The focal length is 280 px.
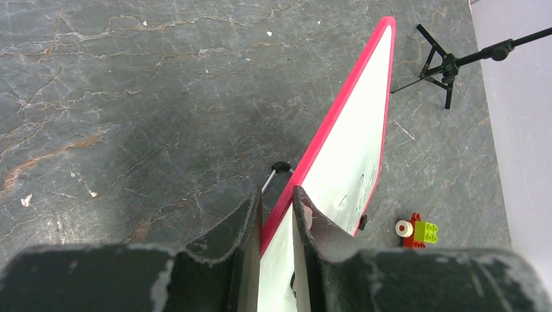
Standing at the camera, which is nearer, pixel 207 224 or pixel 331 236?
pixel 331 236

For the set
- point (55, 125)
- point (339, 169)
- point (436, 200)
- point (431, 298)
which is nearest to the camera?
point (431, 298)

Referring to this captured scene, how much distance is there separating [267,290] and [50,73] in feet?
0.893

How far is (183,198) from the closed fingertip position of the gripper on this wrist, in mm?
192

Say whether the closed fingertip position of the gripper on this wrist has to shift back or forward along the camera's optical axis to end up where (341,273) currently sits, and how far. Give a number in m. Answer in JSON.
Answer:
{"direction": "back", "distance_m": 0.105}

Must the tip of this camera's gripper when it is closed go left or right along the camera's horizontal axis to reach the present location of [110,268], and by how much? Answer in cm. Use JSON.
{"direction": "left", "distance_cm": 1.8}

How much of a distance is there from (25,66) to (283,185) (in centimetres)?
28.9

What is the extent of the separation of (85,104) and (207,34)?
0.156m

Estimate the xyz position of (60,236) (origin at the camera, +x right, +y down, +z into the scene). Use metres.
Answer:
(-0.197, 0.072, 0.250)

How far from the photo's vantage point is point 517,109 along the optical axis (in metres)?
0.701

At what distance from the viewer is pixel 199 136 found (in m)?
0.322

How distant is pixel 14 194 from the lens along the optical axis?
0.236 metres

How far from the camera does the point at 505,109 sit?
0.720 meters

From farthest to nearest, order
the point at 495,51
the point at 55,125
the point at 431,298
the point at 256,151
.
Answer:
the point at 495,51 > the point at 256,151 > the point at 55,125 > the point at 431,298

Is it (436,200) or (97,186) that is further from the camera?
(436,200)

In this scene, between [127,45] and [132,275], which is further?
[127,45]

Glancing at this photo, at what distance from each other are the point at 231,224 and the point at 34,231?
25.0cm

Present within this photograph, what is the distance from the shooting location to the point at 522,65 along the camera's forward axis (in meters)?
0.683

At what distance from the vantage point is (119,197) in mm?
276

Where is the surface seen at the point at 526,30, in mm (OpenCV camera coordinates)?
(591, -305, 671)

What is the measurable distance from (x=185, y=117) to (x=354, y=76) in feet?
0.658

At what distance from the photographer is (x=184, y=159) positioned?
31.1cm

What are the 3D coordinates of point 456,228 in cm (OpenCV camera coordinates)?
(37.4, 15.2, 59.3)

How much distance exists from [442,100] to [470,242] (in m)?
0.321

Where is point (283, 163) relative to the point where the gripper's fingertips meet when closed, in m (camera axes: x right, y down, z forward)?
(0.006, -0.010, 0.229)

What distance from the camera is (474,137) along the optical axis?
66.7 centimetres

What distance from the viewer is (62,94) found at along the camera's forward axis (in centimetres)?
25.9
